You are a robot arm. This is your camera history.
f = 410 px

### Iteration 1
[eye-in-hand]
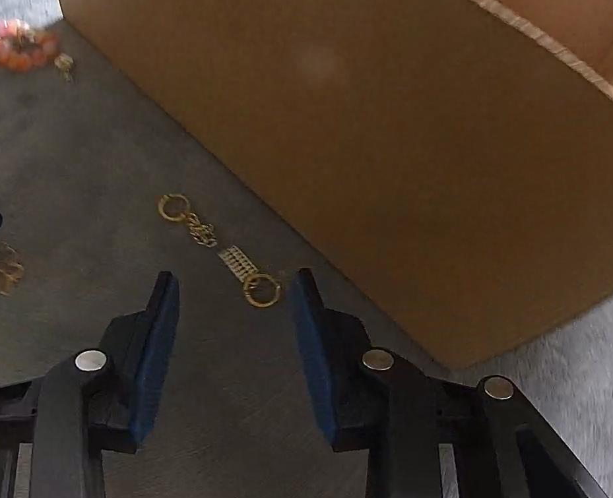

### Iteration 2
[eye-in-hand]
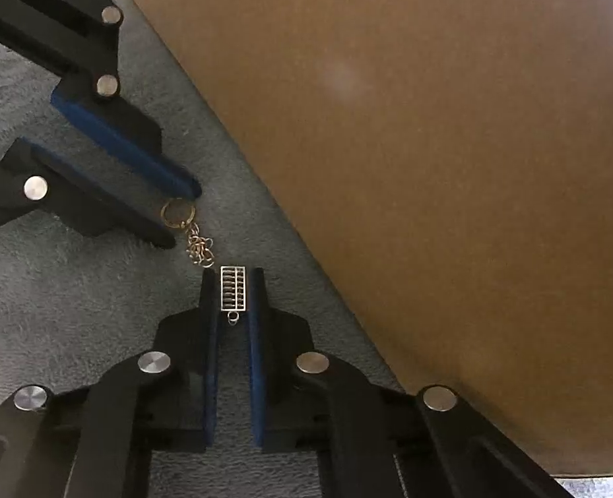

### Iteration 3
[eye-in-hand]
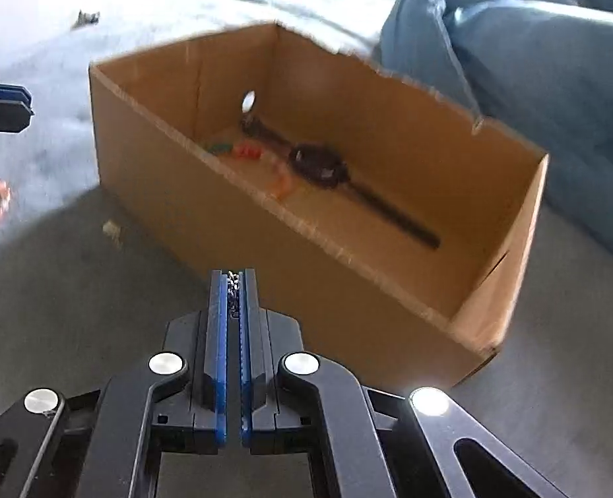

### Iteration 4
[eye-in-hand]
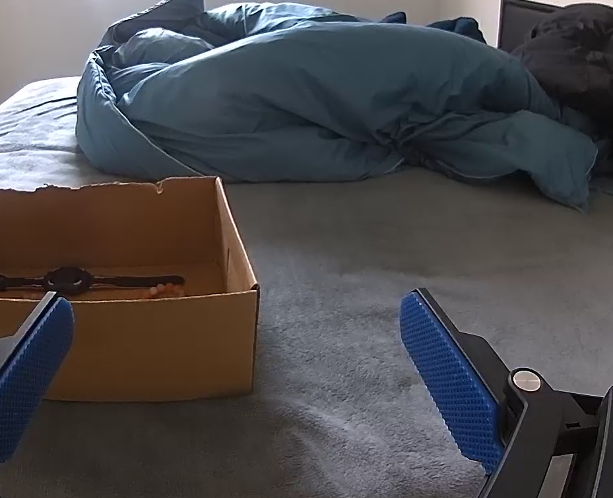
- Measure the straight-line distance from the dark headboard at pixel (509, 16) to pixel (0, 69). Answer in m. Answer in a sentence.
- They're about 2.567 m apart.
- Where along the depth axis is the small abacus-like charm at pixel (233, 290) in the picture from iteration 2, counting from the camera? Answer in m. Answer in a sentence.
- I'd say 0.117 m.
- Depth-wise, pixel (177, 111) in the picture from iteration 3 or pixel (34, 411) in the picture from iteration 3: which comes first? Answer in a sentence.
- Pixel (34, 411) in the picture from iteration 3 is the nearer one.
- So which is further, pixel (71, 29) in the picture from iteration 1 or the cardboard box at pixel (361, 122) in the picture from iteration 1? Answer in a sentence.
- Pixel (71, 29) in the picture from iteration 1 lies farther out.
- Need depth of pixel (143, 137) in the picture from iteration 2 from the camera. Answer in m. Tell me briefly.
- Maybe 0.120 m.
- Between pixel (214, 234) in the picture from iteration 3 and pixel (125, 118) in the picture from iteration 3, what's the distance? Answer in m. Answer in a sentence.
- I get 0.095 m.
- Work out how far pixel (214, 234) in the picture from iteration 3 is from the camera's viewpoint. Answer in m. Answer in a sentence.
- It's roughly 0.230 m from the lens.
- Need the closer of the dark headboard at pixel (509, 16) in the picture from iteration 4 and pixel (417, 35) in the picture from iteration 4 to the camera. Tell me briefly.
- Should be pixel (417, 35) in the picture from iteration 4.
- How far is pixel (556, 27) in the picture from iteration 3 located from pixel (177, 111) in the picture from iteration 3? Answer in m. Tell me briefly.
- ~0.445 m
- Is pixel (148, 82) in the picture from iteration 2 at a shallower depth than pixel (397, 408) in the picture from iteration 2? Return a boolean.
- false
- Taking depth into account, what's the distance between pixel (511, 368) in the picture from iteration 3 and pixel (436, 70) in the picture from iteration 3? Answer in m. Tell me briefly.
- Around 0.375 m.
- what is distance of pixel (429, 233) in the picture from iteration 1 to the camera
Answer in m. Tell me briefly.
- Close to 0.103 m.
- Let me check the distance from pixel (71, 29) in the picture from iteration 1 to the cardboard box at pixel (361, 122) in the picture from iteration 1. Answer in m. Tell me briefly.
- approx 0.217 m
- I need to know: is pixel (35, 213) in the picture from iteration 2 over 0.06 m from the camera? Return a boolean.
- true
